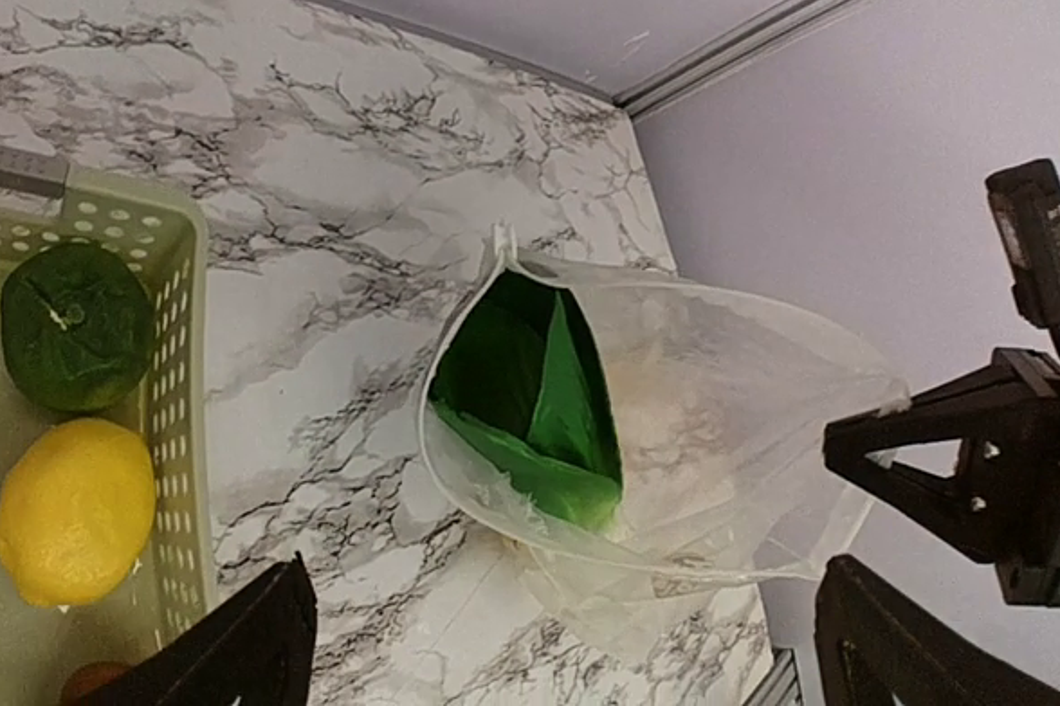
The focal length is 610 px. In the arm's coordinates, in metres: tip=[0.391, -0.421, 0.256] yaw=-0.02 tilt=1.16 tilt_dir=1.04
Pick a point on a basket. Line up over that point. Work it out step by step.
Basket: at (155, 597)
Going straight down, the gripper lands at: (192, 563)
Gap right in the picture ≈ -0.019 m
Gap up in the picture ≈ -0.019 m
Picture right, in the arm's axes = (cos(yaw), sin(yaw)) = (cos(-0.02), sin(-0.02)) = (1.000, -0.020)
Picture up, in the arm's axes = (-sin(yaw), cos(yaw)) = (0.020, 1.000)
Move = gap right * picture right + gap up * picture up = -0.019 * (1.000, -0.020) + (-0.019) * (0.020, 1.000) = (-0.019, -0.019) m
Goal = tip + move = (0.391, -0.421) + (-0.019, -0.019) = (0.372, -0.440) m
Length of the move = sqrt((-0.019)^2 + (-0.019)^2) = 0.027 m
Lined up before moving (within 0.02 m)? 0.027 >= 0.02, so no
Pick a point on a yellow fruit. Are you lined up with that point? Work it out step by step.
Yellow fruit: at (74, 506)
Going straight down, the gripper lands at: (192, 563)
Gap right in the picture ≈ -0.066 m
Gap up in the picture ≈ 0.013 m
Picture right, in the arm's axes = (cos(yaw), sin(yaw)) = (cos(-0.02), sin(-0.02)) = (1.000, -0.020)
Picture up, in the arm's axes = (-sin(yaw), cos(yaw)) = (0.020, 1.000)
Move = gap right * picture right + gap up * picture up = -0.066 * (1.000, -0.020) + 0.013 * (0.020, 1.000) = (-0.066, 0.014) m
Goal = tip + move = (0.391, -0.421) + (-0.066, 0.014) = (0.325, -0.407) m
Length of the move = sqrt((-0.066)^2 + 0.014^2) = 0.067 m
Lined up (within 0.02 m)? 0.067 >= 0.02, so no
